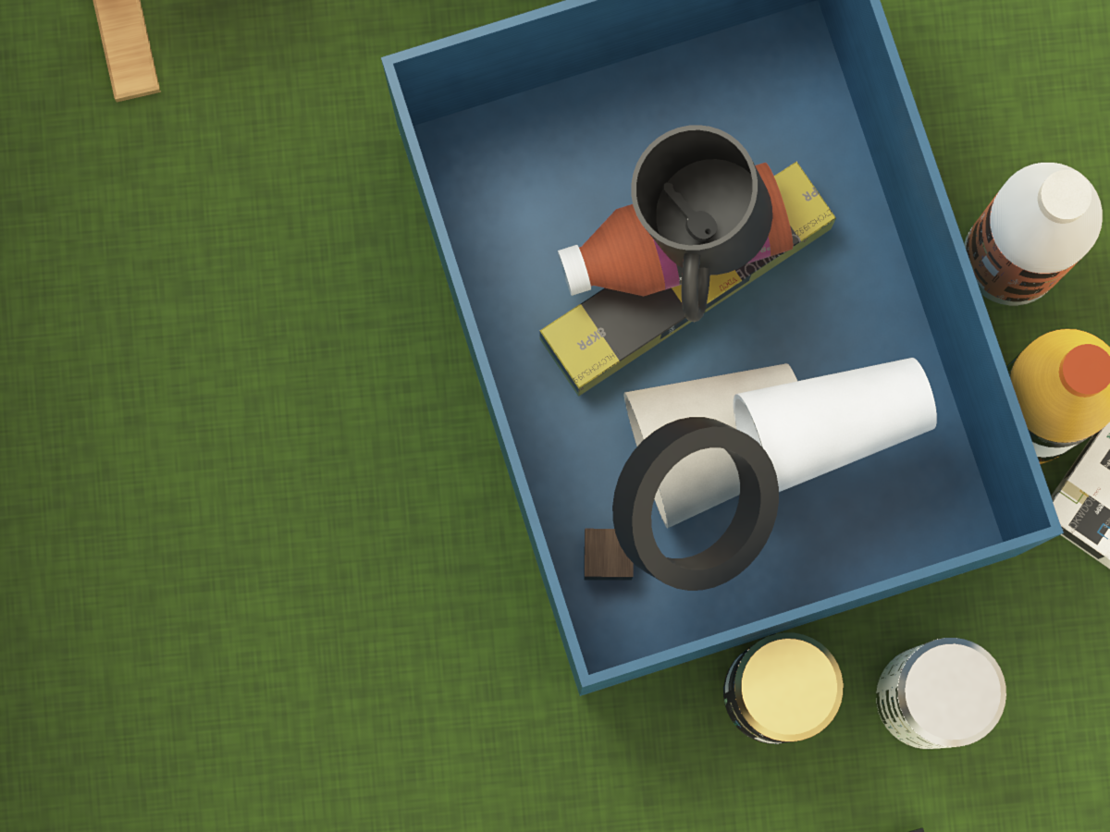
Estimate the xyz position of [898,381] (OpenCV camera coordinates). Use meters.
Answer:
(0.210, -0.021, 1.696)

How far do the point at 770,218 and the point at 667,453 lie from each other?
0.605 feet

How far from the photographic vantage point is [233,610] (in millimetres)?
1809

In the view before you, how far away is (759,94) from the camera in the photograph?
1851 mm

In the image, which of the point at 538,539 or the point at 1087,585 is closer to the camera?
the point at 538,539

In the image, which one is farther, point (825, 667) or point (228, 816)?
point (228, 816)

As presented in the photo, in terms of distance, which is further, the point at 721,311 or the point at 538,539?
the point at 721,311

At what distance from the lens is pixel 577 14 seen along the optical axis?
1705mm

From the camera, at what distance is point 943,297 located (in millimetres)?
1754

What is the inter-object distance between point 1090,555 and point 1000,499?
0.083 metres

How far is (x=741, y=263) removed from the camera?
1.719m

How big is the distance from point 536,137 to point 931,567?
0.417 meters

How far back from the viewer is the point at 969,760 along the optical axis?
1797 millimetres

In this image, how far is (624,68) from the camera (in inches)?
72.98

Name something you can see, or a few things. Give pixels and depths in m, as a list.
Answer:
- can (942,694): 1.681 m
- cup (836,417): 1.683 m

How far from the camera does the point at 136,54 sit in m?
1.846

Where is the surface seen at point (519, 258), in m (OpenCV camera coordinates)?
(-0.024, -0.105, 1.837)

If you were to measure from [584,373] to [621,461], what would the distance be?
7.0 centimetres
